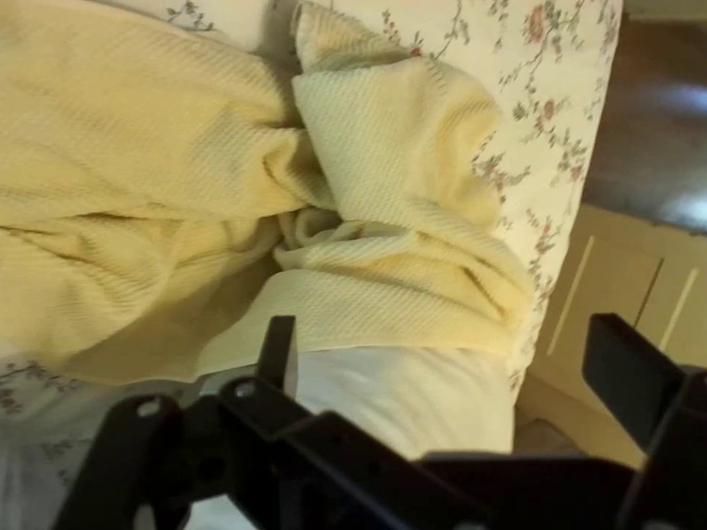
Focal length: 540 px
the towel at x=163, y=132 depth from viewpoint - 0.399 m
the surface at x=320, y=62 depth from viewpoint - 0.437 m
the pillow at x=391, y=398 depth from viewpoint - 0.383 m
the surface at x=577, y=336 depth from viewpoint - 2.027 m
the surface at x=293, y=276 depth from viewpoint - 0.440 m
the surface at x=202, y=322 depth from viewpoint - 0.474 m
